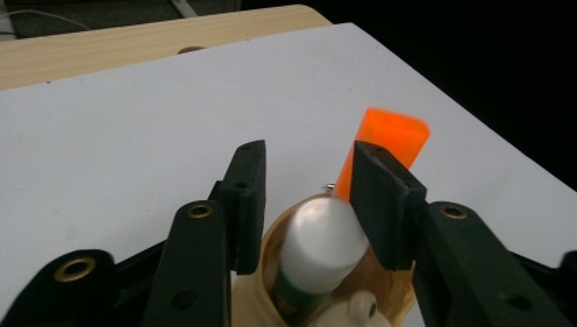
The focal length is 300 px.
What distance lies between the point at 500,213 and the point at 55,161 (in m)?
0.37

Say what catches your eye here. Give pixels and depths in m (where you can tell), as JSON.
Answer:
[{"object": "pot", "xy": [270, 240], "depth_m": 0.108}, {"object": "white-capped glue stick", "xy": [320, 245]}, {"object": "orange marker", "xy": [385, 136], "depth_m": 0.097}]

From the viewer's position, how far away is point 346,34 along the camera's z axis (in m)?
0.41

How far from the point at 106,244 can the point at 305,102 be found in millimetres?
212

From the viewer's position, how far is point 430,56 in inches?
27.77

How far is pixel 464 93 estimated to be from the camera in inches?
26.10

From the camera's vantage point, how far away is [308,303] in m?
0.10

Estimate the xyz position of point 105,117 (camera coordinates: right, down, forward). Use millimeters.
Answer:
(-146, -36, 234)

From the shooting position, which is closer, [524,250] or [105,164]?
[105,164]

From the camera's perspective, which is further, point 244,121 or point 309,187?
point 244,121

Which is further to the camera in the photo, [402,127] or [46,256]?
[46,256]

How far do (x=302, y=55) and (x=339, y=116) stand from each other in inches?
4.05

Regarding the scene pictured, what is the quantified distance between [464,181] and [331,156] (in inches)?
5.53

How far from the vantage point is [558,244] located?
270mm

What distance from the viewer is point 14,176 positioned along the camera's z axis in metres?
0.19

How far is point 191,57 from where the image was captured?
0.994 ft

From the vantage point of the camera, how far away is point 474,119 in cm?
36.4

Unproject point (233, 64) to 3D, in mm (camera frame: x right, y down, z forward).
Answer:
(-57, -104, 313)
